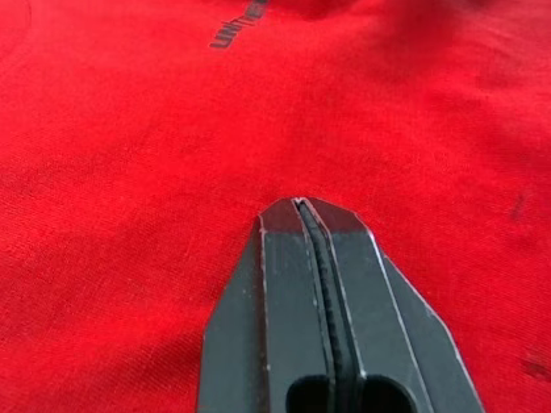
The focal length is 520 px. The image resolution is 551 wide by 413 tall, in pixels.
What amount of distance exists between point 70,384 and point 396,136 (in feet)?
0.271

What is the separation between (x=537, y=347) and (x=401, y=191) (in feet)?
0.122

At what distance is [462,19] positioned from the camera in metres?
0.152

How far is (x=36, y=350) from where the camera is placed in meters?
0.080

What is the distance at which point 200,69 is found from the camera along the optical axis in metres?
0.126

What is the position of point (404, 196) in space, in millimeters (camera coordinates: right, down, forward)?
(26, -2, 108)

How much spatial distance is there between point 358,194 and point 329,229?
34mm

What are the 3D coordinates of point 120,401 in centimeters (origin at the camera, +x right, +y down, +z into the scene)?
(-2.3, 2.8, 7.6)

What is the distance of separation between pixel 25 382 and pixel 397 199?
0.246 ft

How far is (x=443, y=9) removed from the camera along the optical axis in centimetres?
15.3

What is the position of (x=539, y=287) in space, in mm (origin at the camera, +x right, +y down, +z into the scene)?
(48, 15, 97)

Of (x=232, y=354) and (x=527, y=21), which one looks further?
(x=527, y=21)

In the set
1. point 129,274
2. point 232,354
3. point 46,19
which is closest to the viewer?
point 232,354

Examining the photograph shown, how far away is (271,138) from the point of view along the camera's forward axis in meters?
0.112

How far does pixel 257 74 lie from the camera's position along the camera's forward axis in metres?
0.125

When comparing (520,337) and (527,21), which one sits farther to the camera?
(527,21)

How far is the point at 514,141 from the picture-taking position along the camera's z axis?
118mm

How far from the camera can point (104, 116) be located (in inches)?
4.43

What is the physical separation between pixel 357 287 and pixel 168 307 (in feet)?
0.117

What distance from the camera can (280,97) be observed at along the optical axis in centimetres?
12.0

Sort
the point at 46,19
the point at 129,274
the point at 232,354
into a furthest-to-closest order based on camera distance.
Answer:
the point at 46,19 → the point at 129,274 → the point at 232,354

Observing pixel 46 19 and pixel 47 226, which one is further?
pixel 46 19

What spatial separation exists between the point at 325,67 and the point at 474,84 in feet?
0.125
